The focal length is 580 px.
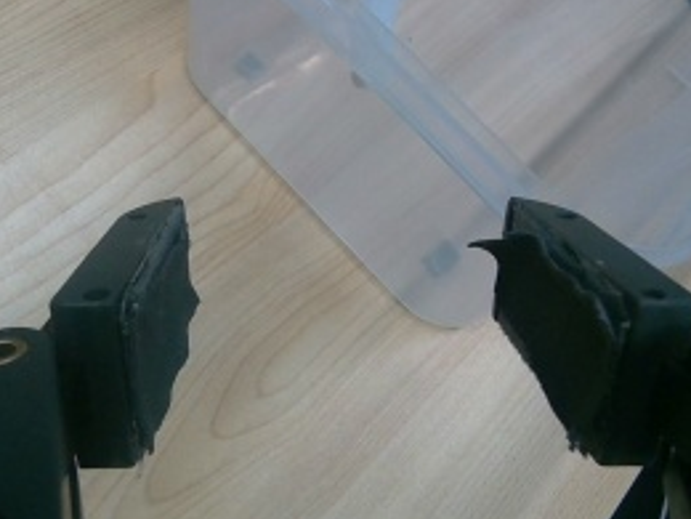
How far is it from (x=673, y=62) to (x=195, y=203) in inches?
10.90

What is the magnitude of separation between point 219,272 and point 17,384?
0.514ft

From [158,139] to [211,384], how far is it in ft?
0.331

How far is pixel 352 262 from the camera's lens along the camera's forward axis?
23.7cm

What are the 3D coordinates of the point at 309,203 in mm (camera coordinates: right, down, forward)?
(-15, -23, 237)

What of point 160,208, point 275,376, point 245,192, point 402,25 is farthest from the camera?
point 402,25

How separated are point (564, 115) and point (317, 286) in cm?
15.9

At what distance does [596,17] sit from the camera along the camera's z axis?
0.325 metres

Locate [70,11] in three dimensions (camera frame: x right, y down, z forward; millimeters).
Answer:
(-118, -106, 237)

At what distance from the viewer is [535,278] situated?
3.75 inches

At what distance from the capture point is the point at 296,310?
223mm

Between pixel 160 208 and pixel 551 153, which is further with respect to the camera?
pixel 551 153

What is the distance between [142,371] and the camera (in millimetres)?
78

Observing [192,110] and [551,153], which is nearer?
[192,110]

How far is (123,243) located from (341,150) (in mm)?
142

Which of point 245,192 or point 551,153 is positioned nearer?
point 245,192

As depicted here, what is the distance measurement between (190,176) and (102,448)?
0.539 ft

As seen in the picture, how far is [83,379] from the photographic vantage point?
75mm

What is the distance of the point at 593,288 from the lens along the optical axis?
0.082 m

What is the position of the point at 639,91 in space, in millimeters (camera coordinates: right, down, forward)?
(155, -89, 315)

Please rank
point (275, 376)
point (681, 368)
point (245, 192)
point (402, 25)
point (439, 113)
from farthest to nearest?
point (402, 25)
point (245, 192)
point (275, 376)
point (439, 113)
point (681, 368)

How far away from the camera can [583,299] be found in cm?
8.3

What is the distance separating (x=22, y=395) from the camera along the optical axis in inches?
2.44
